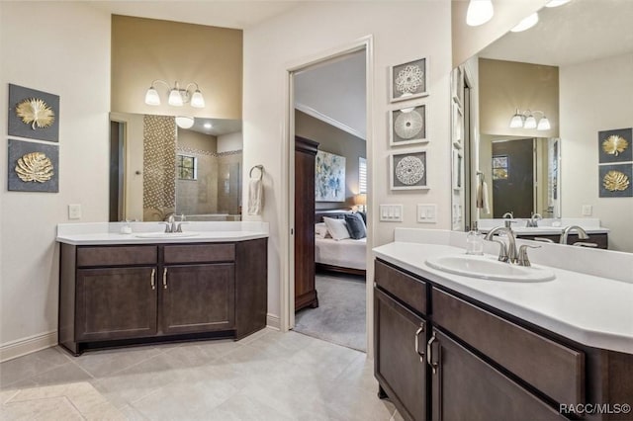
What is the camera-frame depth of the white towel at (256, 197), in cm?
265.8
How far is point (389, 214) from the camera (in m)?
2.059
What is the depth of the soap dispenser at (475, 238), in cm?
154.0
